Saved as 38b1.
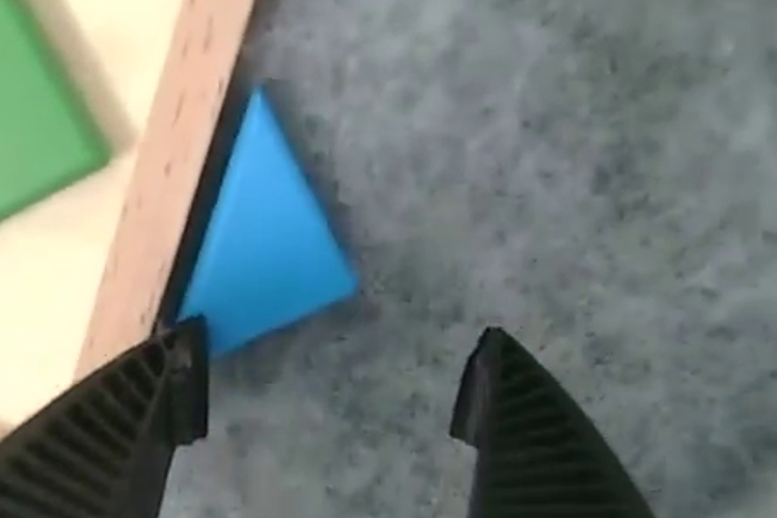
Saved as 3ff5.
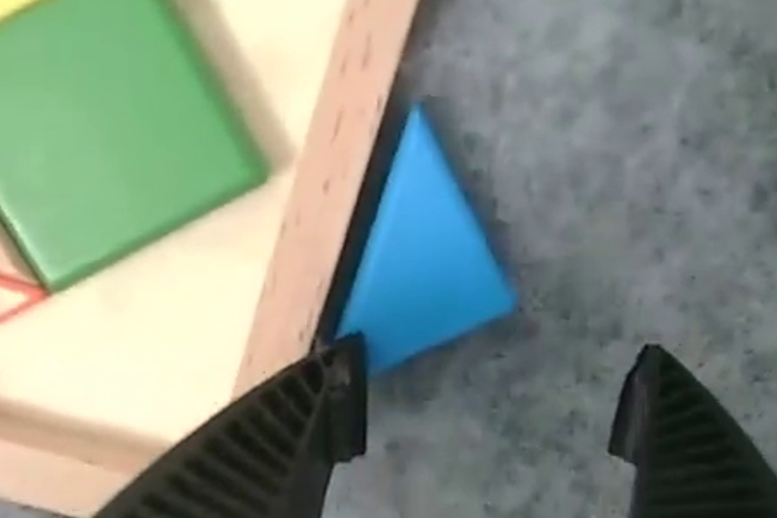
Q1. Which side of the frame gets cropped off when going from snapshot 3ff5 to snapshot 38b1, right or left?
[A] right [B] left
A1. B

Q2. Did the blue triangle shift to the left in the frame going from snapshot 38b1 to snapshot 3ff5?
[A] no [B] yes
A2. A

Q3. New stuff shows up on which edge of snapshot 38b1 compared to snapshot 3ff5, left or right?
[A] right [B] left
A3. A

